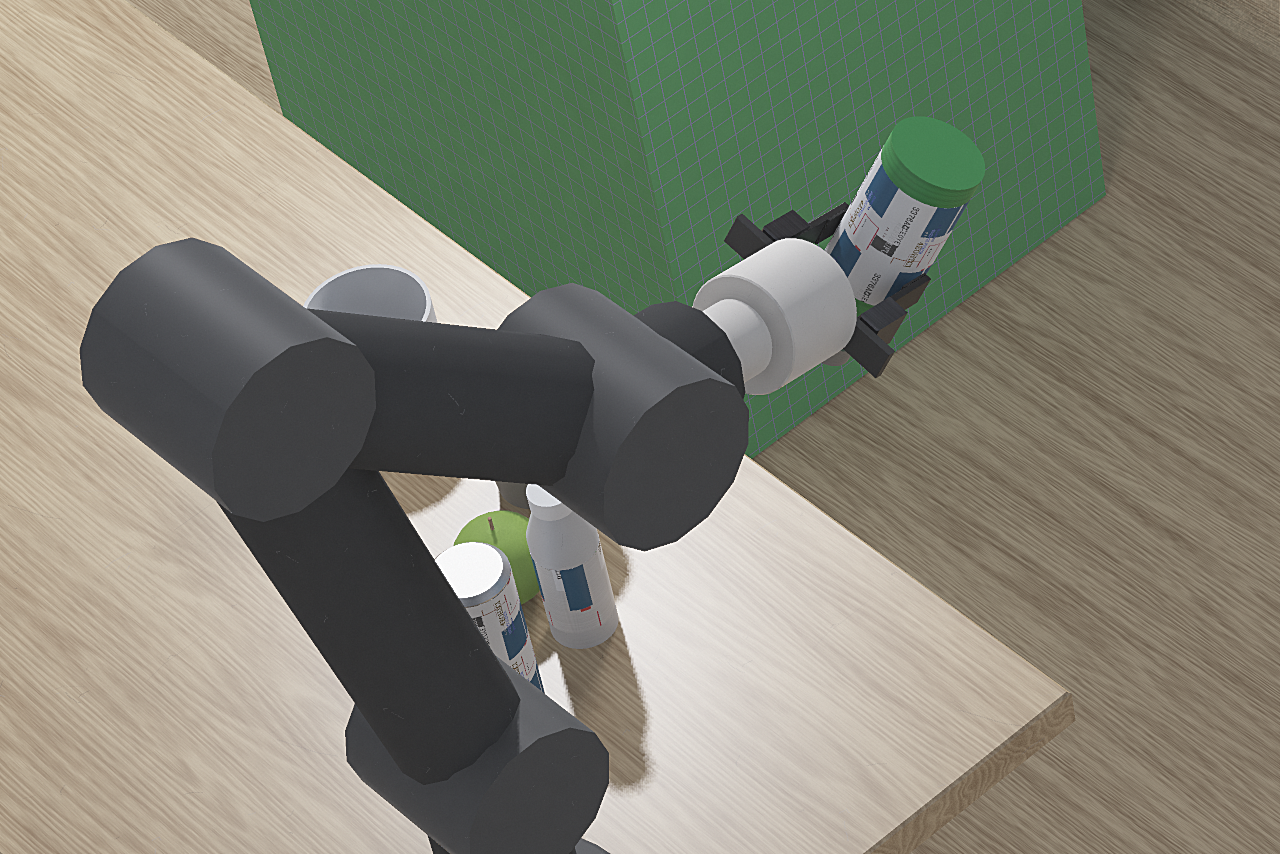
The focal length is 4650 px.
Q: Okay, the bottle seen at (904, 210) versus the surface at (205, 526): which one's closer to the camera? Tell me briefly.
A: It's the bottle seen at (904, 210).
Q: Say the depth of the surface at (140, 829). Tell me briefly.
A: That's 2.90 meters.
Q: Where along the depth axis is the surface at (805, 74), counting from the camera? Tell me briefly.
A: 3.91 meters or so.
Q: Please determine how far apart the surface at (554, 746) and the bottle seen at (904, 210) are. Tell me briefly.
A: About 0.36 meters, straight-line.
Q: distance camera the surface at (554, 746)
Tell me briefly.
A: It's roughly 2.60 meters from the lens.
